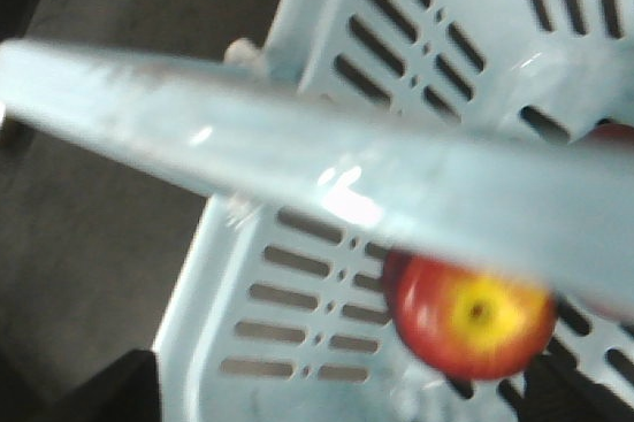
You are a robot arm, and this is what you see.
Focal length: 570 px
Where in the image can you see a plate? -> This photo doesn't show any plate.
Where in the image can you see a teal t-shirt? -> I don't see a teal t-shirt.
My camera shows the blurred handle at (x=358, y=166); should I move up or down in this frame to point straight at it? -> Direction: up.
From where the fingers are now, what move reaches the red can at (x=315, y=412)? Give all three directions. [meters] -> I can't spot any red can.
Where in the image do you see a red apple, and how far from the camera (in meters)? -> (x=471, y=319), 0.230 m
